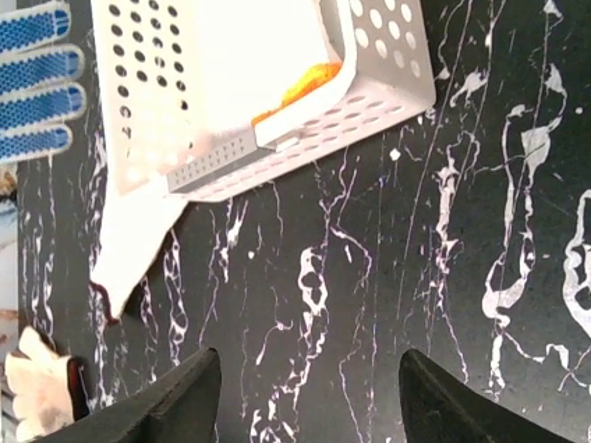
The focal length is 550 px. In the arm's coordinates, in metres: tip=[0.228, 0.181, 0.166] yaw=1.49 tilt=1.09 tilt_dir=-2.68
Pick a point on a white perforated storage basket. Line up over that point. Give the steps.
White perforated storage basket: at (204, 31)
Spot straight below the gripper: (536, 331)
Offset right in the image ≈ -0.249 m
Offset up in the image ≈ 0.216 m
Image right, in the arm's axes = (cos(yaw), sin(yaw)) = (cos(1.49), sin(1.49)) = (0.081, 0.997)
Image up, in the arm's axes = (-sin(yaw), cos(yaw)) = (-0.997, 0.081)
Move = offset right × image right + offset up × image up = -0.249 × (0.081, 0.997) + 0.216 × (-0.997, 0.081) = (-0.236, -0.231) m
Target = tip + move = (0.228, 0.181) + (-0.236, -0.231) = (-0.008, -0.050) m
Length of the move = √((-0.236)² + (-0.231)²) = 0.330 m
Lined up before the move (within 0.02 m)? 0.330 ≥ 0.02, so no
